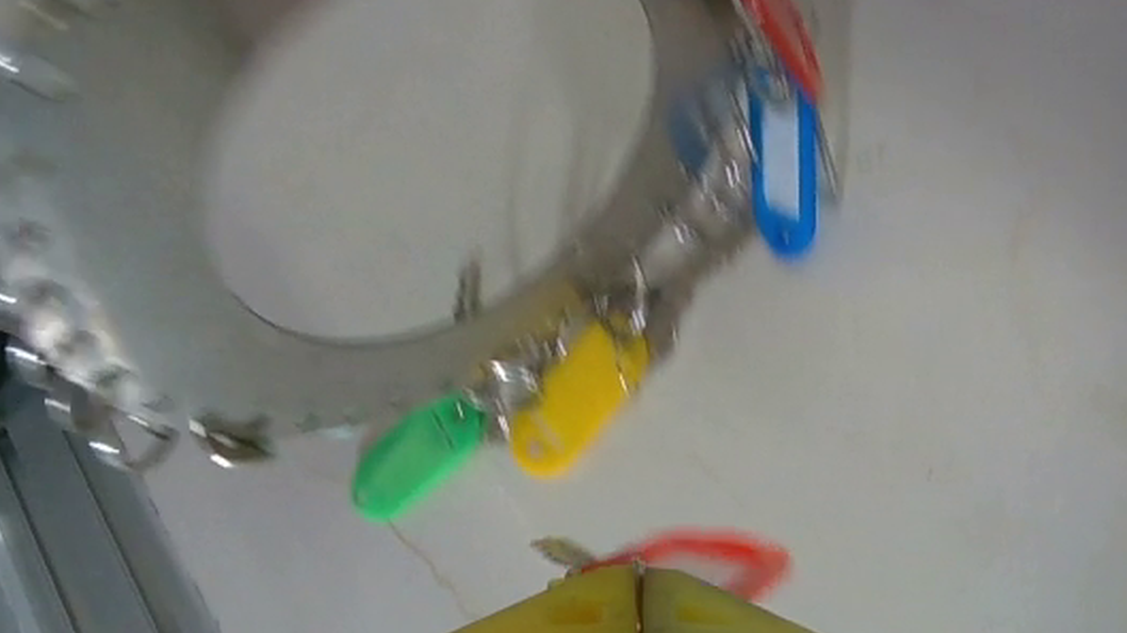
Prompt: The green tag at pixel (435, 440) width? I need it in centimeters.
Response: 2.1 centimeters.

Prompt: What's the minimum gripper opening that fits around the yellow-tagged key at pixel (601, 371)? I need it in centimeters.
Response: 2.1 centimeters.

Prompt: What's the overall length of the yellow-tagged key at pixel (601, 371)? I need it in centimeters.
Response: 4.4 centimeters.

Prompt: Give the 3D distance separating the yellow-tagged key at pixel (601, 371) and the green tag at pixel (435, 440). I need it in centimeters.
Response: 5.2 centimeters.

